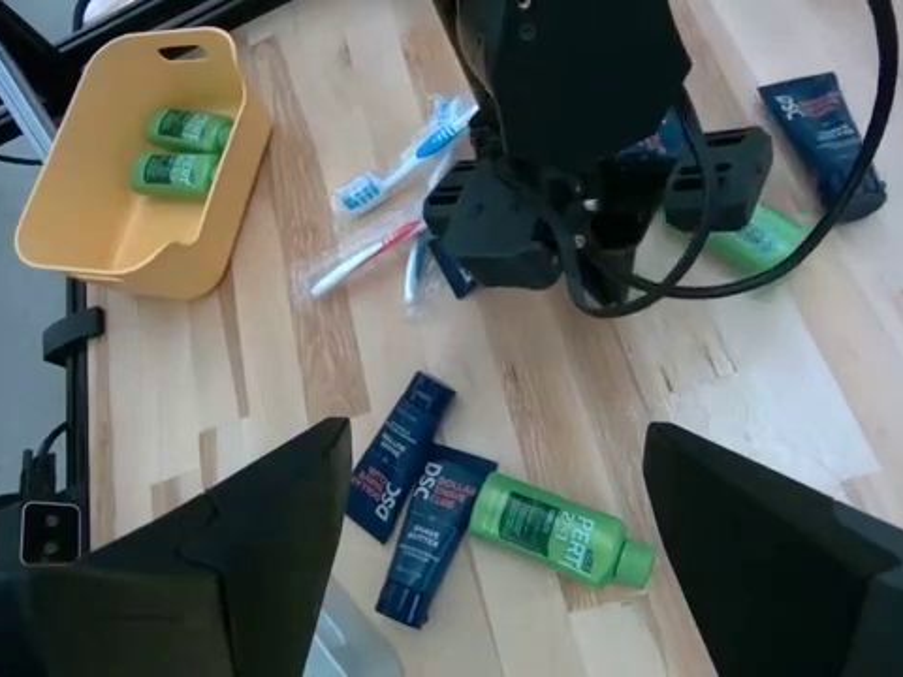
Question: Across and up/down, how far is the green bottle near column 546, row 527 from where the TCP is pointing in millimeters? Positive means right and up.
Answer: (+44, -150)

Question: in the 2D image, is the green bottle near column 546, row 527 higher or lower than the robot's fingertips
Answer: lower

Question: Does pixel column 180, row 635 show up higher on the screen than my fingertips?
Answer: no

